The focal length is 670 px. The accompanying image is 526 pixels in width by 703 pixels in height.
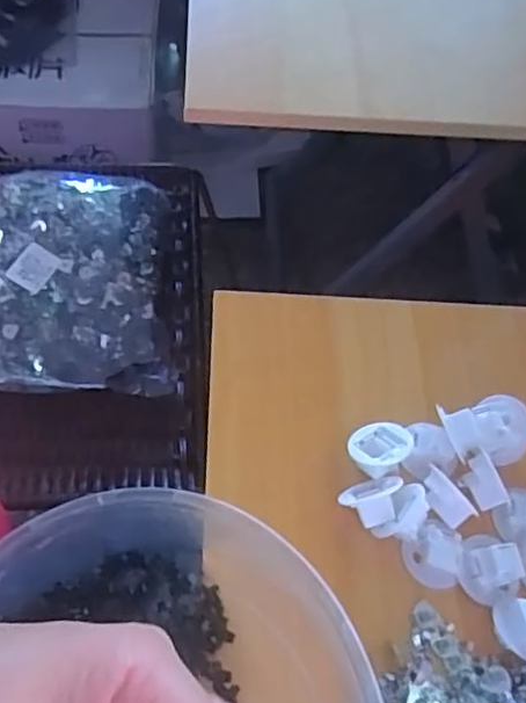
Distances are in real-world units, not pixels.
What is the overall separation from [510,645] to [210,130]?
96.8 centimetres

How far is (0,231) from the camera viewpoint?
572mm

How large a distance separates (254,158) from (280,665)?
0.969 metres

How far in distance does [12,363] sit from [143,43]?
0.663 metres

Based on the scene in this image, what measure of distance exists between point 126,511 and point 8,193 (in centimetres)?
38.1

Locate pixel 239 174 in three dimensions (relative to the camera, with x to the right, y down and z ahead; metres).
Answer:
(-0.041, -0.306, 1.155)

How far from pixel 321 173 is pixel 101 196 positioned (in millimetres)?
645

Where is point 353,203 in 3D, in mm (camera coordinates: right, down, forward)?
(162, -263, 1194)

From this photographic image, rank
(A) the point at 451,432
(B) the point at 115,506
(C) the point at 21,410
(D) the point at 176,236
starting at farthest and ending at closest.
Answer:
1. (D) the point at 176,236
2. (C) the point at 21,410
3. (A) the point at 451,432
4. (B) the point at 115,506

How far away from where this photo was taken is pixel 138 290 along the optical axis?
0.585m

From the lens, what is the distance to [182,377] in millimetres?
589

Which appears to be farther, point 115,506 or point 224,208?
point 224,208

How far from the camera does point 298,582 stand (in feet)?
0.982

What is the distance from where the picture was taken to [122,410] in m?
0.551

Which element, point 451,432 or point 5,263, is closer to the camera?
point 451,432

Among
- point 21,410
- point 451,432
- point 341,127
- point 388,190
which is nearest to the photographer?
point 451,432

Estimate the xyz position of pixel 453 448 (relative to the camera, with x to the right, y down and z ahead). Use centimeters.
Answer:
(10.1, 5.1, 36.1)

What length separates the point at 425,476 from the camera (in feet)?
1.149

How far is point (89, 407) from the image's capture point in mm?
545

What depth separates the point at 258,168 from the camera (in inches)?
45.56

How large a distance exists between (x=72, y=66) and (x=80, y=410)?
58.5 cm

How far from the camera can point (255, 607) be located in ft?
1.001
